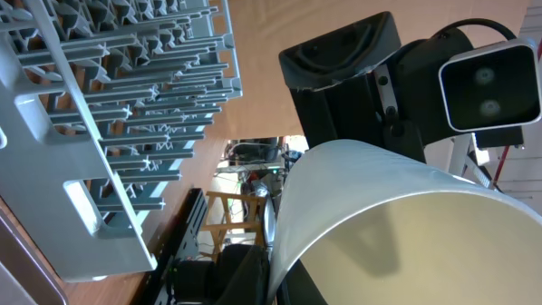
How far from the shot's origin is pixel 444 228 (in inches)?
3.94

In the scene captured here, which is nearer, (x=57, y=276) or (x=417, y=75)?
(x=417, y=75)

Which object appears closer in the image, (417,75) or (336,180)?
(336,180)

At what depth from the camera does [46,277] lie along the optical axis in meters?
0.265

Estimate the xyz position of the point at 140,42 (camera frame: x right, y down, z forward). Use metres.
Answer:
(-0.189, -0.159, 0.424)

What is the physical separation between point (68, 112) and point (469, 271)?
242 mm

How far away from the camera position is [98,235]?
259 millimetres

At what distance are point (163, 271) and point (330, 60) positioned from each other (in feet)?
1.392

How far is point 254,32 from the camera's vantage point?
773 millimetres

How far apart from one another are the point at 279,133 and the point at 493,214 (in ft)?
2.788

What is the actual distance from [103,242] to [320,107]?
0.737ft

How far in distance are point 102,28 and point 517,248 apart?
42.5 centimetres

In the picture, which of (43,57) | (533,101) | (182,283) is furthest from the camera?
(182,283)

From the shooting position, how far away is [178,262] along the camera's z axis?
1.530 ft

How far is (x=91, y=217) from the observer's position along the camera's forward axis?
0.829 feet

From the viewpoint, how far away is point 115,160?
10.86 inches

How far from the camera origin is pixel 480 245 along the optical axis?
9.1 cm

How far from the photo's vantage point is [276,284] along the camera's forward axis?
0.070 metres

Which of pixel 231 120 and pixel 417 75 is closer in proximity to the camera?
pixel 417 75

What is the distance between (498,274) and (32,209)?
0.312 meters

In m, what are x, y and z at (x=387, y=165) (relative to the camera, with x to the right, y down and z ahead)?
(0.032, 0.004, 0.080)

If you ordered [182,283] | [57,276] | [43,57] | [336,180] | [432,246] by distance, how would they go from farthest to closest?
1. [182,283]
2. [57,276]
3. [43,57]
4. [432,246]
5. [336,180]

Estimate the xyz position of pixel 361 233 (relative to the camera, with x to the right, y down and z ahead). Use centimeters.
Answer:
(3.9, 3.5, 12.6)
